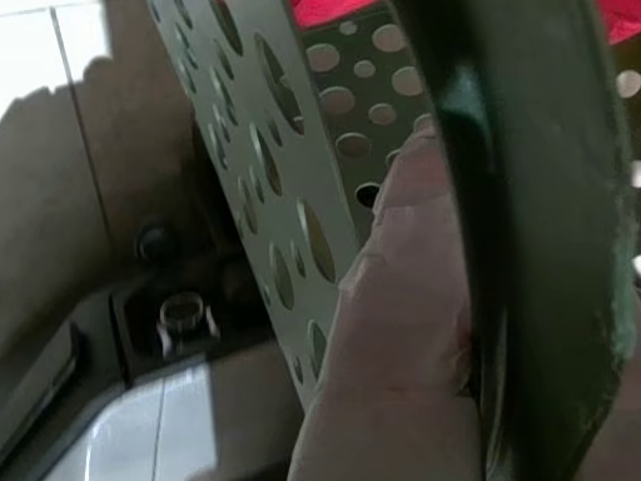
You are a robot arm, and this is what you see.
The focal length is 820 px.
Q1. Work out how far pixel (36,82) is from the camera's viewpoint. A rough figure will do.
A1. 0.59 m

Q2. Which has more distance from the camera: pixel (73,350) or pixel (74,108)?
A2. pixel (74,108)

Q3. From the viewpoint of this shot, is pixel (5,368) under 0.39 m away? Write 1 for yes and 0 for no.
A3. 0

